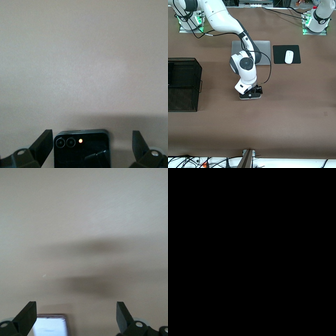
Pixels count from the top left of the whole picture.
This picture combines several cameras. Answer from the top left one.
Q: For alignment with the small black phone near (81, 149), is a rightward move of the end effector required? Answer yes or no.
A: No.
